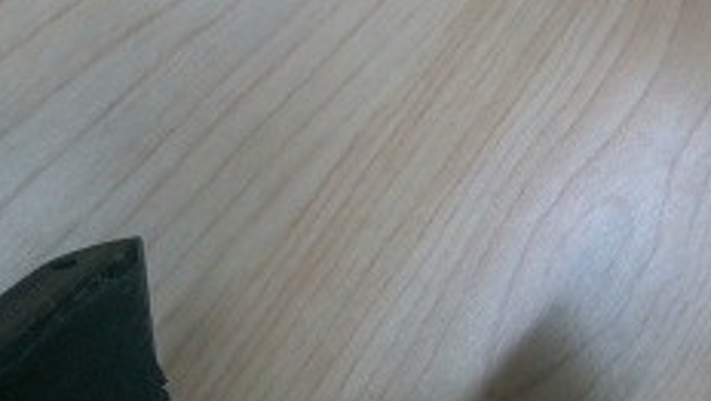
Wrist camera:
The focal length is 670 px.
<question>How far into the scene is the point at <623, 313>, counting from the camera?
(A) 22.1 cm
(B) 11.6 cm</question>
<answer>B</answer>
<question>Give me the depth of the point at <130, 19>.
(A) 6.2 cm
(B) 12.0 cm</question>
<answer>B</answer>
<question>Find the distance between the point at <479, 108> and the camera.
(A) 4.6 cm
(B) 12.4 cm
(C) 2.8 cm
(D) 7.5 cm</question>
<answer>B</answer>
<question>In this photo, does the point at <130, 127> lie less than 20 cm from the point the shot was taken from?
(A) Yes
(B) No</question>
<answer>A</answer>
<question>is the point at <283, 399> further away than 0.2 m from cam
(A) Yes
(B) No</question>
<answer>B</answer>
